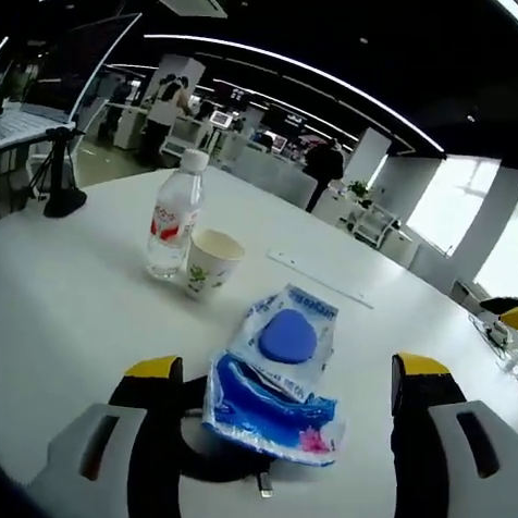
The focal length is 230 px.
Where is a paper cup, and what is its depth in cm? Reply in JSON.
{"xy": [207, 270], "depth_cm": 26.2}
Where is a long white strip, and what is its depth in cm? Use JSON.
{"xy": [364, 96], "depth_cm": 323.4}
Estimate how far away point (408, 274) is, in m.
1.04
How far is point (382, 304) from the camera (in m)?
0.58
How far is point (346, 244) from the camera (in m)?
0.91
